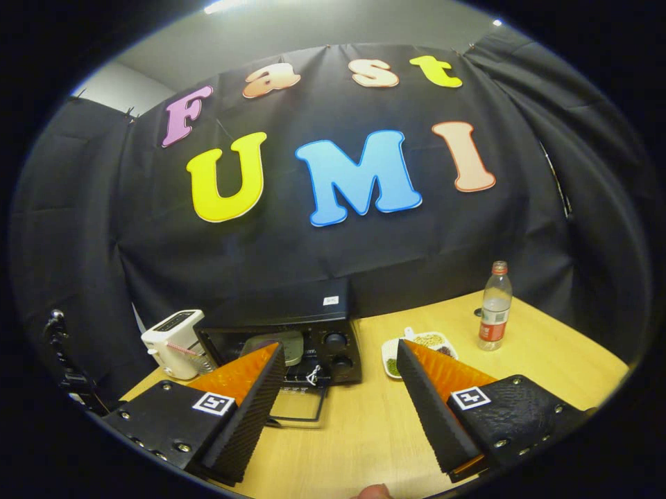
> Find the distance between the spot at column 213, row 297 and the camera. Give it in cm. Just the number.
69.1
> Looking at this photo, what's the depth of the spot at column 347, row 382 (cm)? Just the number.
38.8
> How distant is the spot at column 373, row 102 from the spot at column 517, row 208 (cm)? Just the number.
64.6
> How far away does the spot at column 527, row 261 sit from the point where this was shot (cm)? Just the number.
58.4
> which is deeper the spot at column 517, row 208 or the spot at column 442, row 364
spot at column 517, row 208
